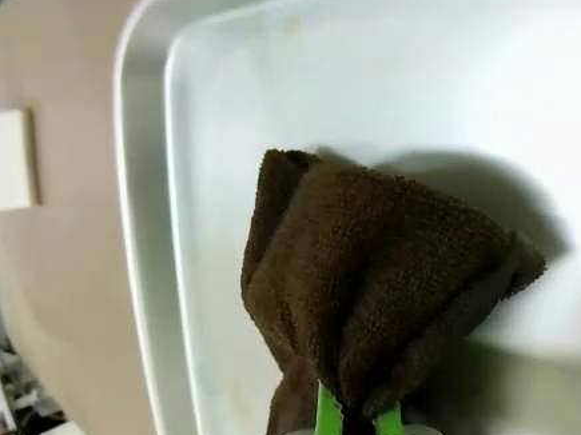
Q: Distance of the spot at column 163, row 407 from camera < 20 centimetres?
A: No
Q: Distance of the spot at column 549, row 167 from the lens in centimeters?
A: 13.3
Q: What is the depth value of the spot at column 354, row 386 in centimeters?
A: 11.4
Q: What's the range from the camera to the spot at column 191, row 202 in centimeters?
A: 27.0
